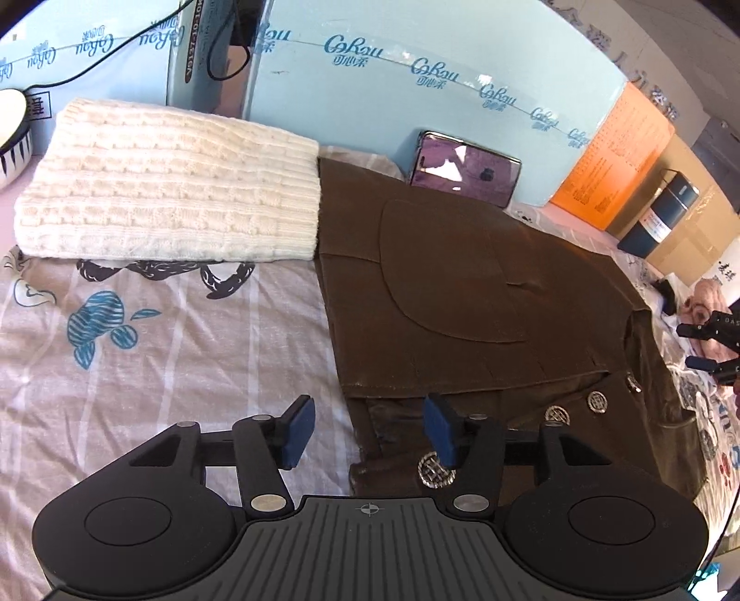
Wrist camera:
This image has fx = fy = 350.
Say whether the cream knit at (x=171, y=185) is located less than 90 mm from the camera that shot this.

Nope

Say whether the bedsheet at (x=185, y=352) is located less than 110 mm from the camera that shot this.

Nope

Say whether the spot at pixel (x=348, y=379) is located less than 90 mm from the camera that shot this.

Nope

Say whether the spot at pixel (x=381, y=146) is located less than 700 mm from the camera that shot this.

Yep

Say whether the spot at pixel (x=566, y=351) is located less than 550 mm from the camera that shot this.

Yep

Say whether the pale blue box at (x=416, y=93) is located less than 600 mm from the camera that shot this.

Yep

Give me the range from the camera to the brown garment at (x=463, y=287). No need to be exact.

271 mm

